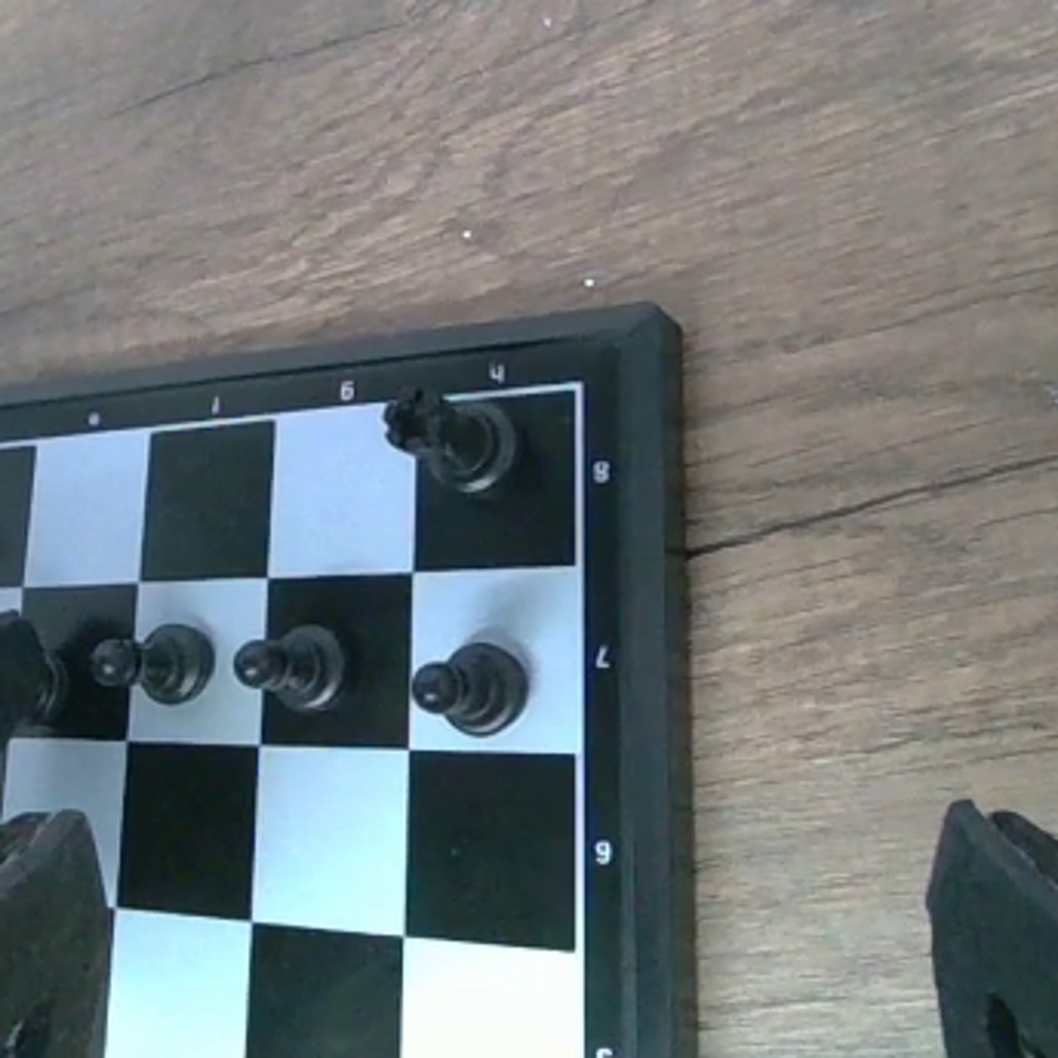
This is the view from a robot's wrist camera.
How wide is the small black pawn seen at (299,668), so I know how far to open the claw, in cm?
Around 1.4 cm, I'd say.

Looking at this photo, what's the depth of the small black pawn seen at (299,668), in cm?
Depth: 21.4 cm.

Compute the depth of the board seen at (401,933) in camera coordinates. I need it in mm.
207 mm, roughly.

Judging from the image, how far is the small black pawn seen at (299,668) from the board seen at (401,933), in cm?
approx 4.9 cm

